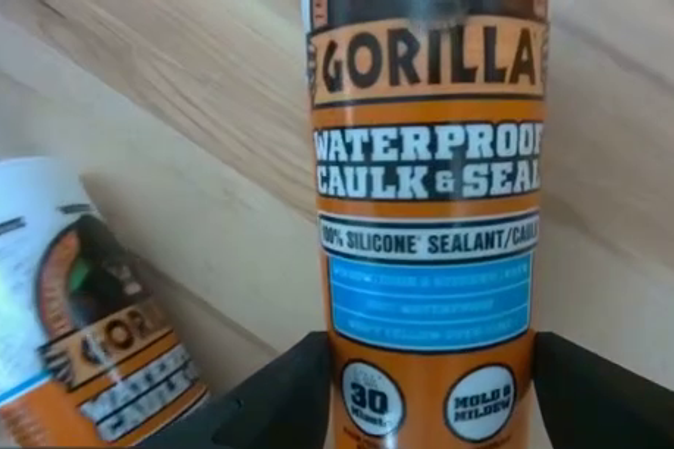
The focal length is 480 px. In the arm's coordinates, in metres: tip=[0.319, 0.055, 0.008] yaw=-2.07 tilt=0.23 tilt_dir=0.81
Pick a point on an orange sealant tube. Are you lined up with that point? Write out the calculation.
Orange sealant tube: at (428, 279)
Where the gripper would land: (433, 347)
Offset right in the picture ≈ 0.002 m
Offset up in the picture ≈ 0.024 m
Picture right, in the arm's axes = (cos(yaw), sin(yaw)) = (cos(-2.07), sin(-2.07)) = (-0.479, -0.878)
Picture up, in the arm's axes = (-sin(yaw), cos(yaw)) = (0.878, -0.479)
Move = offset right · picture right + offset up · picture up = 0.002 · (-0.479, -0.878) + 0.024 · (0.878, -0.479) = (0.020, -0.013) m
New position = tip + move = (0.319, 0.055) + (0.020, -0.013) = (0.339, 0.042) m
Distance to move = √(0.020² + (-0.013)²) = 0.024 m
Lined up (within 0.02 m)? 0.024 ≥ 0.02, so no
